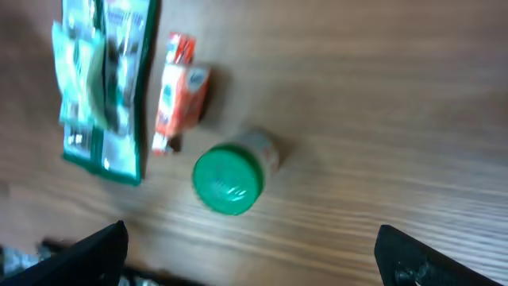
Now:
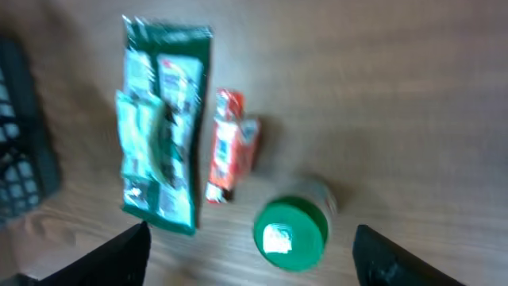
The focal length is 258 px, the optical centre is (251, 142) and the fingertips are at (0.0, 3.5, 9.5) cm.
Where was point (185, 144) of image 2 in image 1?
[131, 90]
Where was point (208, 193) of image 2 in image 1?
[154, 143]
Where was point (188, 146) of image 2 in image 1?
[134, 91]
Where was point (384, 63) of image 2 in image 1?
[332, 20]
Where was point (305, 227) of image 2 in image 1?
[240, 173]
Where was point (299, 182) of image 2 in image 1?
[242, 133]
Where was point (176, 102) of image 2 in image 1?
[123, 42]
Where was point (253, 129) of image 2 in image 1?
[202, 76]
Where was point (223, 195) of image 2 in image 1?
[168, 144]
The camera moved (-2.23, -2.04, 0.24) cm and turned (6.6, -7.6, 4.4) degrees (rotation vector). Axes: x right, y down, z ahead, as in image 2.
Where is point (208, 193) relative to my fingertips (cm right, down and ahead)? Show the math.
Match in image 1: (154, 143)
Lens distortion: small
With the camera's turn undone = (154, 143) rotated by (-6.6, 7.6, -4.4) degrees = (192, 178)
Parallax in x = 192 - 208 = -16 px
Pixels from centre = 192 - 251 = -59 px
Depth = (focal length * move right - pixels from centre * move ahead) / parallax = (258 * (-2.23) - (-59) * 0.24) / (-16) = (-575.34 - (-14.16)) / (-16) = -561.18 / (-16) = 35.1 cm
Right of the camera = (x - centre x) * depth / focal length = (208 - 251) * 35.1 / 258 = -5.8 cm
Down from the camera = (y - centre y) * depth / focal length = (193 - 142) * 35.1 / 258 = 6.9 cm
Offset = (right, down, depth) - fingertips = (-5.8, 6.9, 35.1) - (0.0, 3.5, 9.5) = (-5.8, 3.4, 25.6) cm
If I closed now, would that point be between the fingertips? no
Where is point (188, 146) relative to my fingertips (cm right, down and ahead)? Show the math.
Match in image 1: (134, 91)
Lens distortion: small
With the camera's turn undone = (134, 91) rotated by (-6.6, 7.6, -4.4) degrees = (172, 130)
Parallax in x = 172 - 188 = -16 px
Pixels from centre = 172 - 251 = -79 px
Depth = (focal length * move right - pixels from centre * move ahead) / parallax = (258 * (-2.23) - (-79) * 0.24) / (-16) = (-575.34 - (-18.96)) / (-16) = -556.38 / (-16) = 34.8 cm
Right of the camera = (x - centre x) * depth / focal length = (188 - 251) * 34.8 / 258 = -8.5 cm
Down from the camera = (y - centre y) * depth / focal length = (146 - 142) * 34.8 / 258 = 0.5 cm
Offset = (right, down, depth) - fingertips = (-8.5, 0.5, 34.8) - (0.0, 3.5, 9.5) = (-8.5, -3.0, 25.3) cm
If I closed now, would that point be between the fingertips? no
